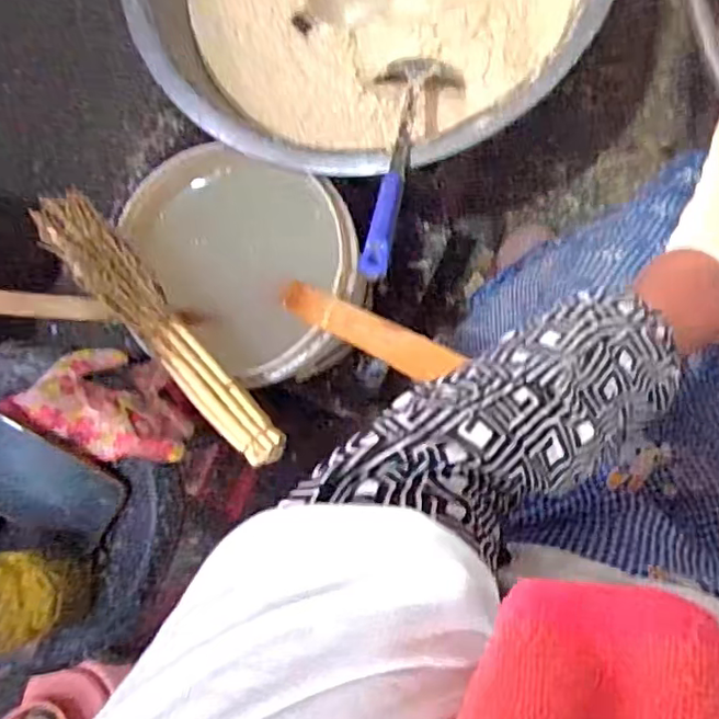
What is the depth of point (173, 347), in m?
0.621
